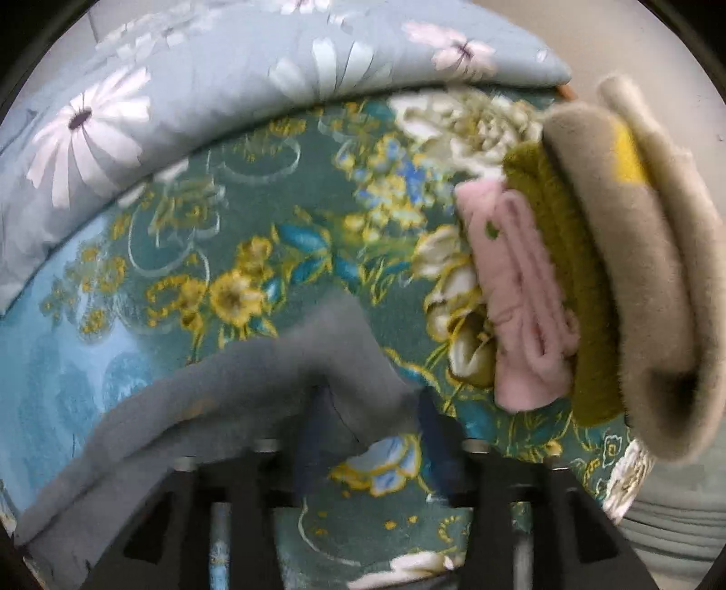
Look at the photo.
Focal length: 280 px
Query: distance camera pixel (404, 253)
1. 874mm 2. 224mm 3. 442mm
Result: 2
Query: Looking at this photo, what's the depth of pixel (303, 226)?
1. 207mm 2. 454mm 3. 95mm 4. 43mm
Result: 1
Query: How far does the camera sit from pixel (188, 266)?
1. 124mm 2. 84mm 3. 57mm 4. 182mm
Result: 4
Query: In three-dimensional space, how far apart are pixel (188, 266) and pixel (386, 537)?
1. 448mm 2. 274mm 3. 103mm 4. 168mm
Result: 2
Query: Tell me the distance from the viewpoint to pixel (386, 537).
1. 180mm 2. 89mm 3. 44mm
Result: 1
